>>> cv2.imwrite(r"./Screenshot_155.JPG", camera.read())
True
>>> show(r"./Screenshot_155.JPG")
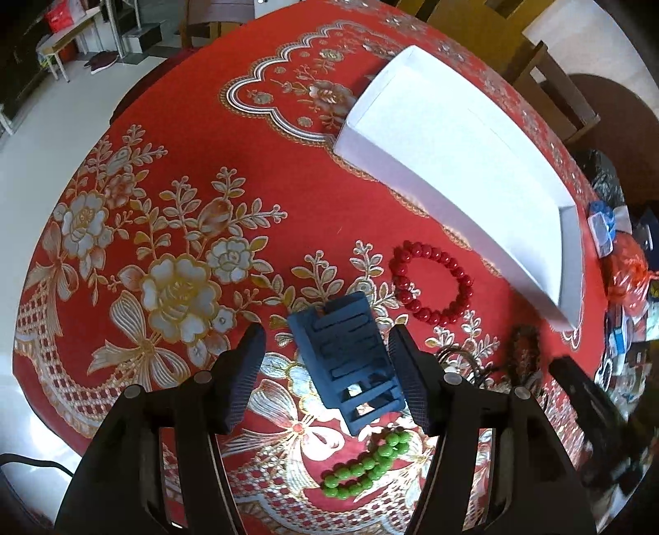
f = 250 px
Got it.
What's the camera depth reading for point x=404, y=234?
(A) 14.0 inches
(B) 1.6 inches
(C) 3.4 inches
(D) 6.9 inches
D
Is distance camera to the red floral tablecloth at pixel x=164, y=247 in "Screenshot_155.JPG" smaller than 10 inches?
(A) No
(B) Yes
B
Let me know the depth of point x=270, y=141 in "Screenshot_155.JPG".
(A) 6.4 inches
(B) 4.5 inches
A
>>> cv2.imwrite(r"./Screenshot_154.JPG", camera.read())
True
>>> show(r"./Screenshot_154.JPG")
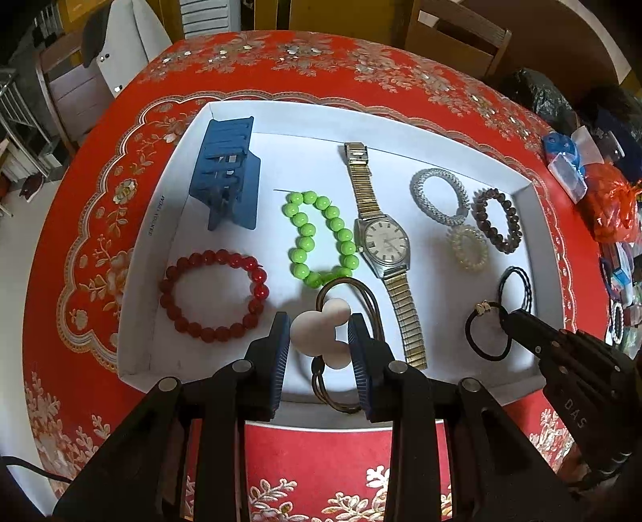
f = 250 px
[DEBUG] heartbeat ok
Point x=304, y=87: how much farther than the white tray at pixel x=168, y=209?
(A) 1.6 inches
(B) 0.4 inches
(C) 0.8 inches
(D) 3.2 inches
D
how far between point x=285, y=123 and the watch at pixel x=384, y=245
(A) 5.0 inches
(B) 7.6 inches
A
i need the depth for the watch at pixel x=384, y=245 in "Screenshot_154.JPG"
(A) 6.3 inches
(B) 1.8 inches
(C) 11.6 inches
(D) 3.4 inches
A
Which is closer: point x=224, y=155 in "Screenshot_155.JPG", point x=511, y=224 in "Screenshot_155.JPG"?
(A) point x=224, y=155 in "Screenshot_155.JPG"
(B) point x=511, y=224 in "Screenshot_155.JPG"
A
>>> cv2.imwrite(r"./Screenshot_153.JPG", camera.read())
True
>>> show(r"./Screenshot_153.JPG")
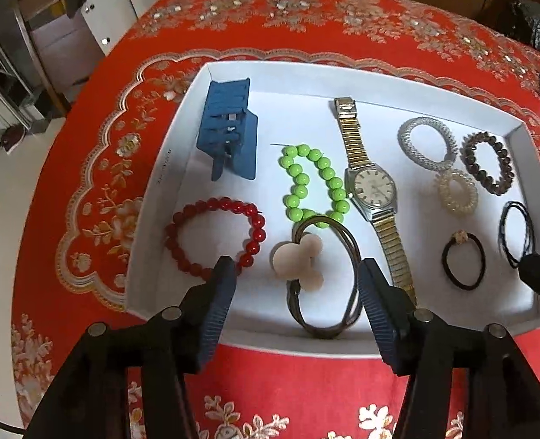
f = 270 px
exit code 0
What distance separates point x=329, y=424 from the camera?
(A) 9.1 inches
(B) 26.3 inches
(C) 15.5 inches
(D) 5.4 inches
D
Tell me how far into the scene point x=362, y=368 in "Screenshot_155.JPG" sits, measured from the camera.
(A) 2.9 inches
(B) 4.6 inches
B
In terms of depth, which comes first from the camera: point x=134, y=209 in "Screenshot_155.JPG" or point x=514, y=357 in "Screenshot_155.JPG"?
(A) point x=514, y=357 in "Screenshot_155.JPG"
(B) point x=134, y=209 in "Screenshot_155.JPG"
B
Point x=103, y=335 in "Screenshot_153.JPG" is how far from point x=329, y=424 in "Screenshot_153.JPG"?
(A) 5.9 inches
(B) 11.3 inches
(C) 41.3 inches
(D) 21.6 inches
A
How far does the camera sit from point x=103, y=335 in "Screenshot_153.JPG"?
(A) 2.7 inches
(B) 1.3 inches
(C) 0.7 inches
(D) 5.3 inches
A
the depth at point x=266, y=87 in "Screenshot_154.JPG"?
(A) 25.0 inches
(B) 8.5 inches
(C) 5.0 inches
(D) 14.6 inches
B
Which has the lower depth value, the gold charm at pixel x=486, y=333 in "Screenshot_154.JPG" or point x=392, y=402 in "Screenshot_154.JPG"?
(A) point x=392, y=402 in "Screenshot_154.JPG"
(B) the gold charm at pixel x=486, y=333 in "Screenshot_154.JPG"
A
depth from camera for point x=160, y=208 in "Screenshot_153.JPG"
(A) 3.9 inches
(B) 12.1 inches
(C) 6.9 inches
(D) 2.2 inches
C
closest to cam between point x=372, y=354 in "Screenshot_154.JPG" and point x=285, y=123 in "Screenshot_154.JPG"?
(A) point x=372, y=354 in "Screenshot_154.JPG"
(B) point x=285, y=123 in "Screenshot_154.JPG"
A
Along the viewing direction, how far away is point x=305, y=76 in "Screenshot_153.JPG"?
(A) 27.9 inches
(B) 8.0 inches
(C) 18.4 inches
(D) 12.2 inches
B
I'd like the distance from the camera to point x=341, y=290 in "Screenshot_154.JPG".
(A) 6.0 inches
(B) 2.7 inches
A
